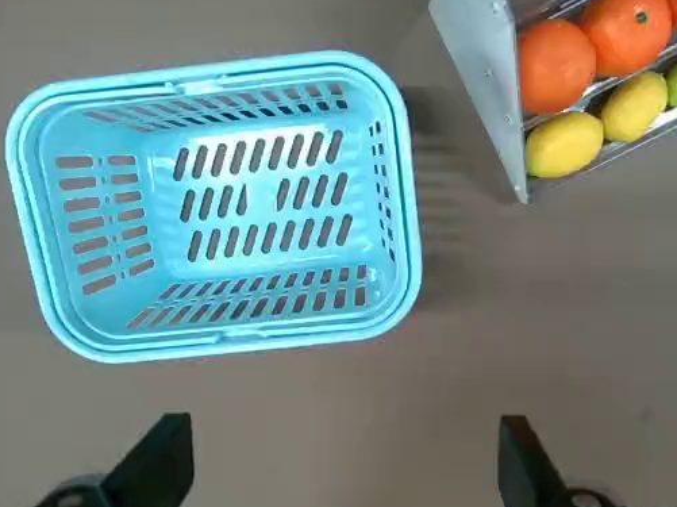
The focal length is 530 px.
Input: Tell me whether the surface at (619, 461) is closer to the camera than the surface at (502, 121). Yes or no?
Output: no
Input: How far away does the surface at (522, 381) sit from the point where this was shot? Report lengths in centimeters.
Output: roughly 61.6 cm
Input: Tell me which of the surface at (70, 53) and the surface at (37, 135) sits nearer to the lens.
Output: the surface at (37, 135)
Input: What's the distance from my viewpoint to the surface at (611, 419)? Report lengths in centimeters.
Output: roughly 61.5 cm
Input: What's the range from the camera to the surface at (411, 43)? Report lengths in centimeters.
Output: roughly 56.2 cm
